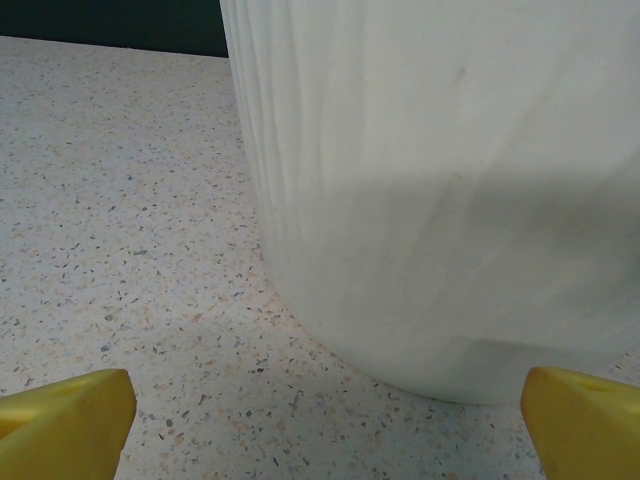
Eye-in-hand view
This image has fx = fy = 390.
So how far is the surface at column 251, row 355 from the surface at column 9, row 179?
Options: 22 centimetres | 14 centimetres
22 centimetres
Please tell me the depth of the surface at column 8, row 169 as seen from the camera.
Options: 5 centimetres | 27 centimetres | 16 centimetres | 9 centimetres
27 centimetres
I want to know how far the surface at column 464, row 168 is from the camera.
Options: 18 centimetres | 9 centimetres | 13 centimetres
9 centimetres
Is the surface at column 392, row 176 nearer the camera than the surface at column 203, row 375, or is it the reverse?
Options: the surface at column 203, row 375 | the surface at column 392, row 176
the surface at column 392, row 176
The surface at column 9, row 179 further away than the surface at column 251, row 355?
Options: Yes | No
Yes
